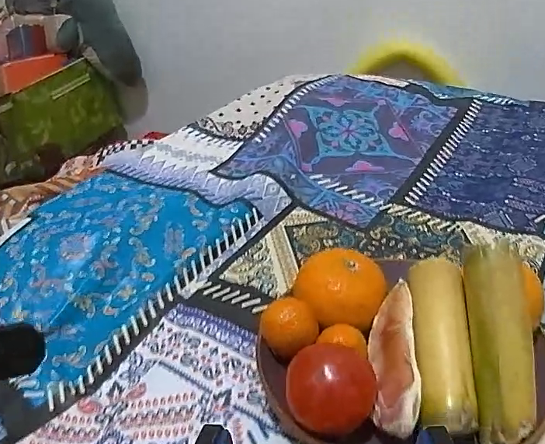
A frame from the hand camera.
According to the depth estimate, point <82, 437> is 27.6 centimetres from the camera.
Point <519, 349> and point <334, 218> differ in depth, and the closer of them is point <519, 349>.
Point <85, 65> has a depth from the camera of 152.3 centimetres.
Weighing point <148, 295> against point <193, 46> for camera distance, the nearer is point <148, 295>.
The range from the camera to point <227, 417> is 27.6 centimetres.
